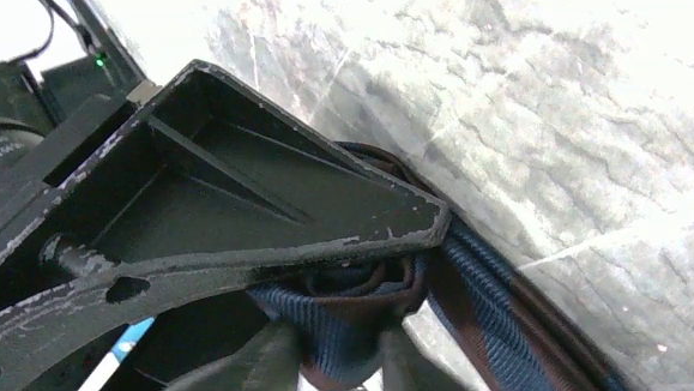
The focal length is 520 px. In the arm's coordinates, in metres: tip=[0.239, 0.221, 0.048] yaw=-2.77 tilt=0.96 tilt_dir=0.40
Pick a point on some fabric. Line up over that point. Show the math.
Fabric: pixel (543, 368)
Going straight down, the gripper lands at: (427, 269)
Offset right in the image ≈ 0.046 m
Offset up in the image ≈ 0.007 m, ignoring height (the point only appears below the landing spot because of the viewpoint)
Image right, in the arm's axes = (cos(yaw), sin(yaw)) = (cos(-2.77), sin(-2.77)) = (-0.932, -0.363)
Image up, in the arm's axes = (-sin(yaw), cos(yaw)) = (0.363, -0.932)
Move = offset right × image right + offset up × image up = 0.046 × (-0.932, -0.363) + 0.007 × (0.363, -0.932) = (-0.040, -0.023) m
New position = tip + move = (0.239, 0.221) + (-0.040, -0.023) = (0.199, 0.198) m
Length of the move = √((-0.040)² + (-0.023)²) = 0.046 m
Lined up to begin with (within 0.02 m)? 0.046 ≥ 0.02, so no
